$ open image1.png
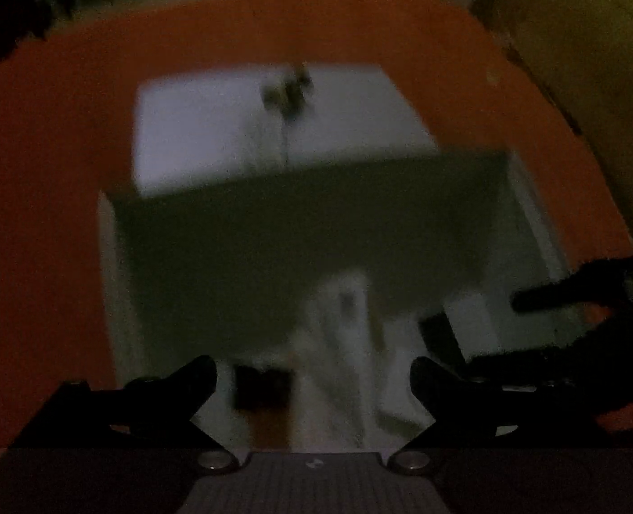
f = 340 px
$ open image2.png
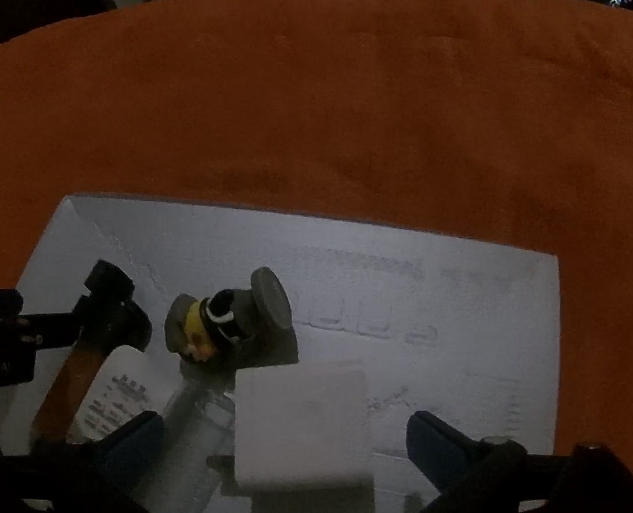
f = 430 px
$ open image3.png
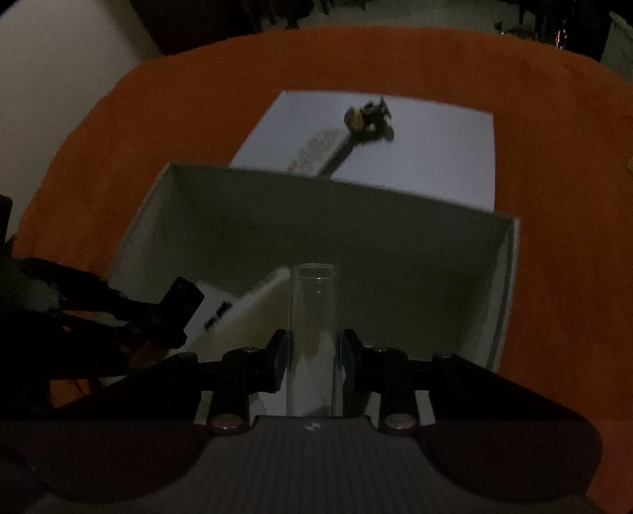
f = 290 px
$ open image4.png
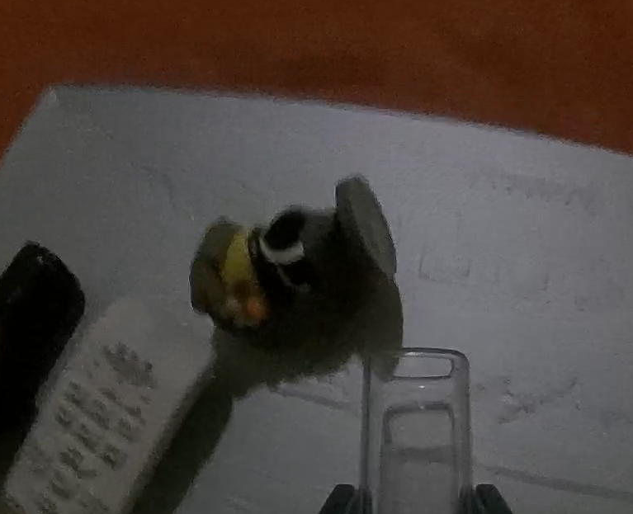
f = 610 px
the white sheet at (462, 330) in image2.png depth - 9 in
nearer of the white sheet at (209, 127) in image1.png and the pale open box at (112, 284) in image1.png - the pale open box
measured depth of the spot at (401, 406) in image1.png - 11 in
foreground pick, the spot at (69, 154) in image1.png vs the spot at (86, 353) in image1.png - the spot at (86, 353) in image1.png
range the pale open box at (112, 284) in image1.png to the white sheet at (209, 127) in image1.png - 10 in
